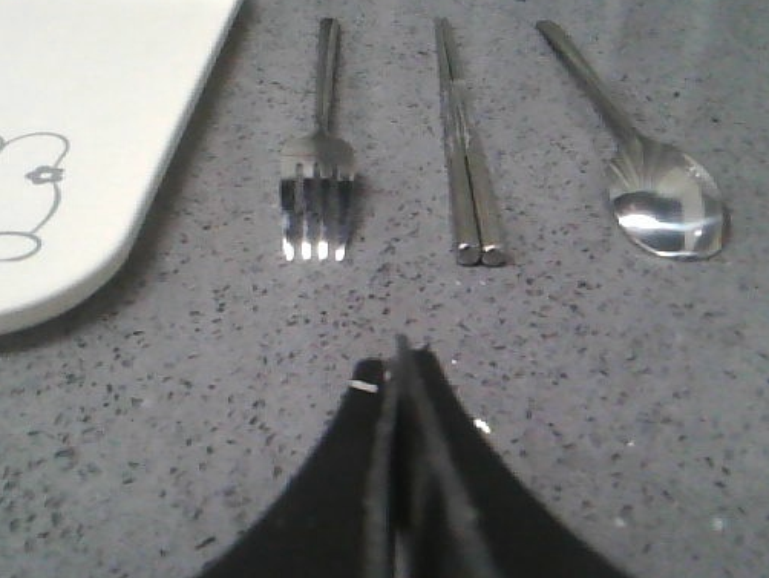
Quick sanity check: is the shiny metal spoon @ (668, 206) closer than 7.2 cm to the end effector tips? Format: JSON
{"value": false}

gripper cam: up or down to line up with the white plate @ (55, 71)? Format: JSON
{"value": "up"}

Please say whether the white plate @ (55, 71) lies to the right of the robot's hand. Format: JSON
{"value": false}

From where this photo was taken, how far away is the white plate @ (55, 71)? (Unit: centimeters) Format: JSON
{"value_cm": 31.0}

